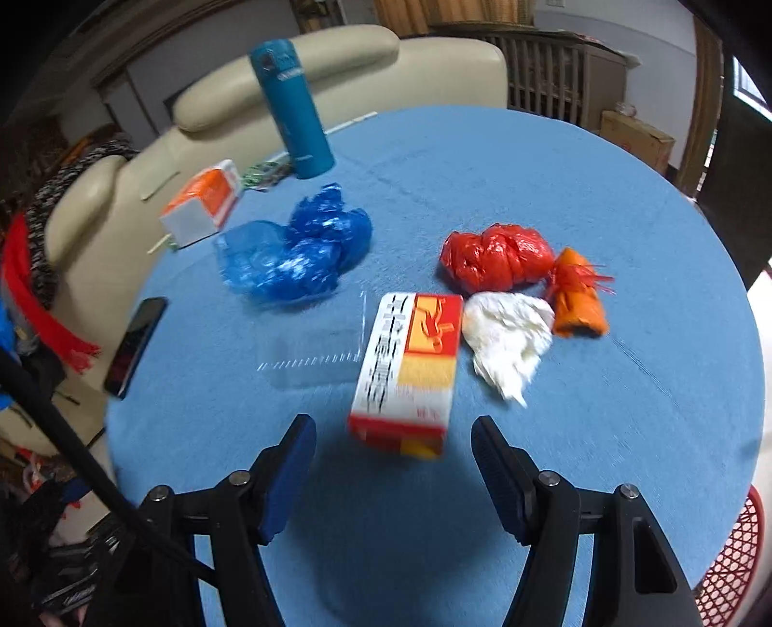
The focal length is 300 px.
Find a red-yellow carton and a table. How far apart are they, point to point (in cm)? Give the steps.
Red-yellow carton: at (408, 367), depth ≈ 14.5 cm
Table: at (555, 159), depth ≈ 31.5 cm
Offset in the image plane ≈ 35.4 cm
Depth offset = 31.5 − 14.5 = 17.0 cm
Distance = √(offset in the image plane² + depth offset²) = √(35.4² + 17.0²) = 39.3 cm
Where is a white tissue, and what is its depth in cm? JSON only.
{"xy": [507, 338], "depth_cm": 15.8}
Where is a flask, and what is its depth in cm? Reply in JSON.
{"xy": [292, 111], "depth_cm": 30.2}
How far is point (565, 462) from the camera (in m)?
0.142
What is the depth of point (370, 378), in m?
0.146
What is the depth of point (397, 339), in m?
0.154
